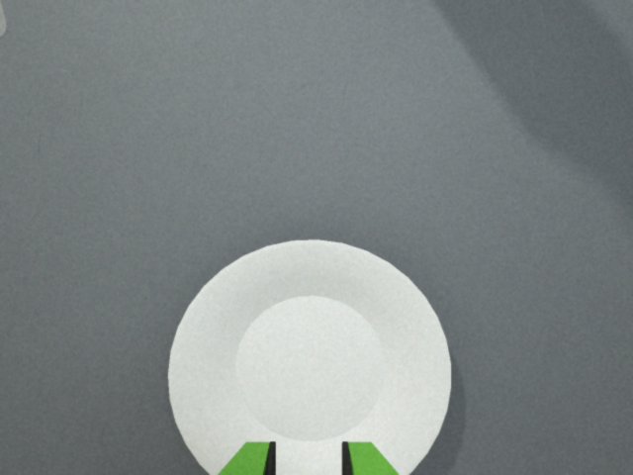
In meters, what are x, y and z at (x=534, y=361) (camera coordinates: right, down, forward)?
(0.139, 0.079, 0.286)

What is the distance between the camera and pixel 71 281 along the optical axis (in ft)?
0.910

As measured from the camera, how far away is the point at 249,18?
0.266 m

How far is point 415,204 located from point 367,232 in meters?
0.034

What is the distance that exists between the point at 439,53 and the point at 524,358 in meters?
0.196

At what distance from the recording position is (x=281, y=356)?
0.279 metres

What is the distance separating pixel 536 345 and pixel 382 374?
10.0 centimetres

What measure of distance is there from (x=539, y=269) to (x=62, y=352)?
302 millimetres

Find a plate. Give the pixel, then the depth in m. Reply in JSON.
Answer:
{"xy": [310, 360], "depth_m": 0.280}

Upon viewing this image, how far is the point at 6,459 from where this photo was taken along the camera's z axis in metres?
0.287

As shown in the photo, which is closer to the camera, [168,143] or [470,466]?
[168,143]

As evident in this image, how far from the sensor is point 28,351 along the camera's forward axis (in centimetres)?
28.1

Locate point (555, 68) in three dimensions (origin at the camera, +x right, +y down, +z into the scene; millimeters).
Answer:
(143, -101, 271)

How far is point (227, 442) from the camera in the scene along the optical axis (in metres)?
0.274

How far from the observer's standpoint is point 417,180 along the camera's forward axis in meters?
0.275

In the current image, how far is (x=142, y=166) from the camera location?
10.71 inches

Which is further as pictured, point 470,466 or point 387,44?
point 470,466
